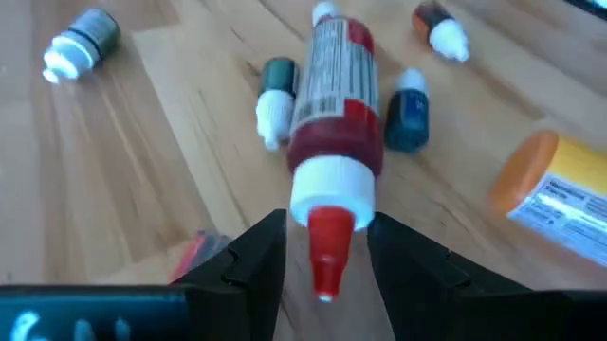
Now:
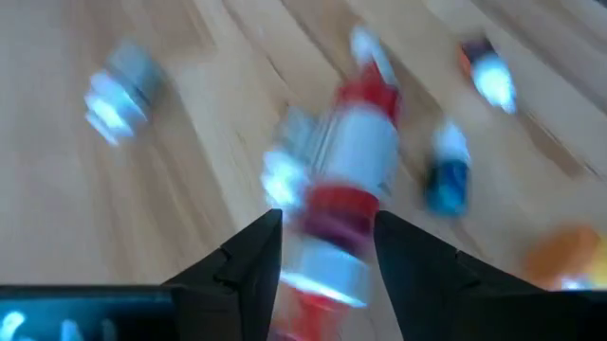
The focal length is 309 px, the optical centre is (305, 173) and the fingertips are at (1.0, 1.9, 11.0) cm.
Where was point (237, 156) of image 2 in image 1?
[195, 109]
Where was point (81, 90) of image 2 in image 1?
[40, 50]
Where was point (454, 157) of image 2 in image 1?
[416, 89]
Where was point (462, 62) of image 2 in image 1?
[419, 29]
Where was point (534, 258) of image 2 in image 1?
[498, 182]
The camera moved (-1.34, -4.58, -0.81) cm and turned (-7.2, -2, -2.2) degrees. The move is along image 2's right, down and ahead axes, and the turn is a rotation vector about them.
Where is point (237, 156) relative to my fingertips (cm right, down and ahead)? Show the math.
Match in image 1: (195, 109)
Lens distortion: small
Corrected for the turn = (195, 109) rotated by (7.2, 2, 2.2) degrees = (207, 64)
Shift in y = 64 − 156 = -92 px
Pixels from centre = 64 − 173 = -109 px
Depth = (focal length × move down − pixels from centre × move ahead) ÷ shift = (309 × (-4.58) − (-109) × (-0.81)) ÷ (-92) = (-1415.22 − 88.29) ÷ (-92) = -1503.51 ÷ (-92) = 16.3 cm
Right of the camera = (x − centre x) × depth ÷ focal length = (237 − 305) × 16.3 ÷ 309 = -3.6 cm
Down from the camera = (y − centre y) × depth ÷ focal length = (156 − 173) × 16.3 ÷ 309 = -0.9 cm
From the fingertips = (right, down, depth) − fingertips = (-3.6, -0.9, 16.3) − (1.0, 1.9, 11.0) = (-4.6, -2.8, 5.3) cm
Would closing now pinch that exact spot? no
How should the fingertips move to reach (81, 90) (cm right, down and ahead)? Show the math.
Match in image 1: (40, 50)
Lens distortion: small
Corrected for the turn = (40, 50) rotated by (7.2, 2, 2.2) degrees = (48, -4)
Shift in y = -4 − 90 = -94 px
Pixels from centre = -4 − 173 = -177 px
Depth = (focal length × move down − pixels from centre × move ahead) ÷ shift = (309 × (-4.58) − (-177) × (-0.81)) ÷ (-94) = (-1415.22 − 143.37) ÷ (-94) = -1558.59 ÷ (-94) = 16.6 cm
Right of the camera ≈ -12.2 cm
Down from the camera ≈ -4.5 cm
From the fingertips = (right, down, depth) − fingertips = (-12.2, -4.5, 16.6) − (1.0, 1.9, 11.0) = (-13.2, -6.4, 5.6) cm
Would closing now pinch that exact spot? no
